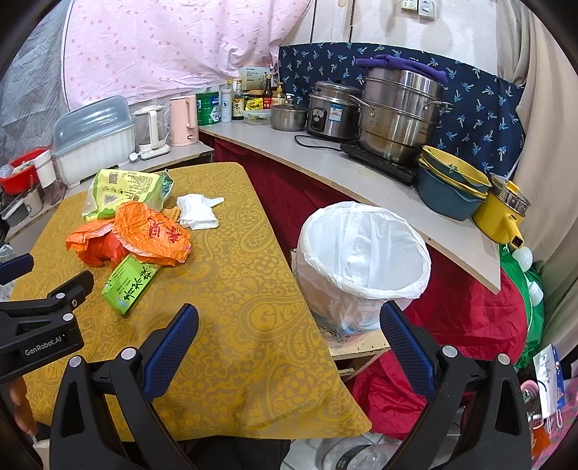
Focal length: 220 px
**The spot at x=249, y=60 vs the spot at x=133, y=109: is the first one farther from the camera?**
yes

**Between the spot at x=187, y=65 and the spot at x=133, y=109, what's the distance?**
I'd say 352 mm.

**does the camera sit more than 100 mm from the spot at x=135, y=334**
yes

